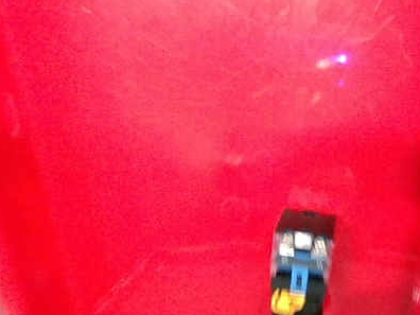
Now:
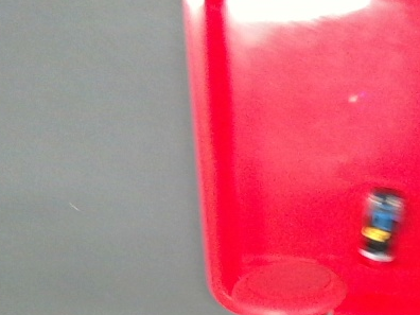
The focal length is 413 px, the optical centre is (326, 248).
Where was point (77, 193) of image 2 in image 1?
out of view
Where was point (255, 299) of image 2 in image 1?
moved
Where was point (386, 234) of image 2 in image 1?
[303, 301]
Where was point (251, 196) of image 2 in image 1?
[73, 217]
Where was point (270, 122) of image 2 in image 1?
[85, 82]
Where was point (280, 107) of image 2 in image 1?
[99, 53]
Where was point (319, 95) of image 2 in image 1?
[172, 31]
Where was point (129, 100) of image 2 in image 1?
out of view
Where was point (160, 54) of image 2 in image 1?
out of view
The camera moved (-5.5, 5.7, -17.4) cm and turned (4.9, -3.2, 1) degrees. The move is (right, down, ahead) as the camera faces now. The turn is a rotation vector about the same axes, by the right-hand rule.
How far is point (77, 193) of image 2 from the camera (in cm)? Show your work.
Match in image 1: out of view, so can't triangulate
Estimated depth ~ 43.1 cm
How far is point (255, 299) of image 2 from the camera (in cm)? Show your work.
Match in image 1: it moved, so can't triangulate
Estimated depth ~ 13.5 cm
